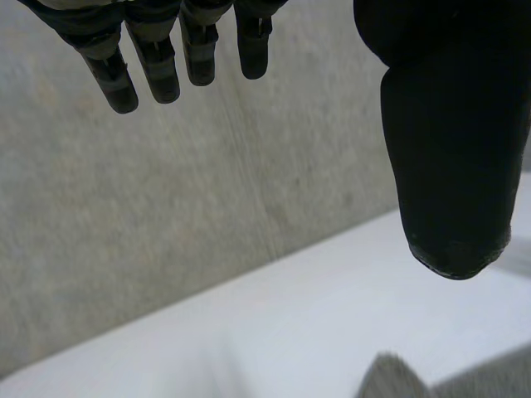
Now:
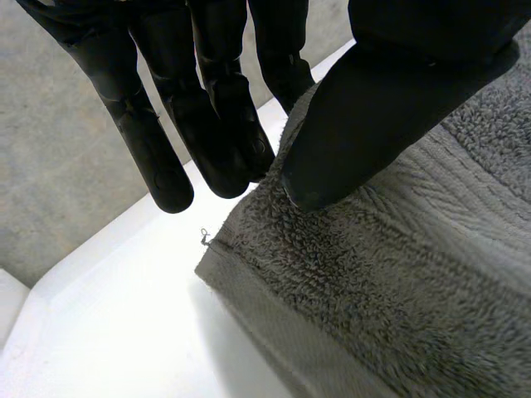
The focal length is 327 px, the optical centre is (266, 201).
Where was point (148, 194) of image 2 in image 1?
[131, 323]
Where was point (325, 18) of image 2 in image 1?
[338, 203]
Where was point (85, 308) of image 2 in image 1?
out of view
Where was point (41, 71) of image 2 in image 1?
[82, 203]
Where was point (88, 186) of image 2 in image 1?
[81, 303]
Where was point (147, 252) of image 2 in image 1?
out of view
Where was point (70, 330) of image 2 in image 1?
out of view
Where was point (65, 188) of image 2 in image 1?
[60, 301]
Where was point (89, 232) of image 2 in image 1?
[63, 345]
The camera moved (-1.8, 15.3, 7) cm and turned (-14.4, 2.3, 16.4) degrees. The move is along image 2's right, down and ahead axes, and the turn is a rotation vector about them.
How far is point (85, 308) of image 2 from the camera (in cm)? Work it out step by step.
Same point in image 1: out of view, so can't triangulate
Estimated depth ≈ 37.8 cm
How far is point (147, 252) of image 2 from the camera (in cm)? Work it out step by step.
Same point in image 1: out of view, so can't triangulate
Estimated depth ≈ 40.9 cm
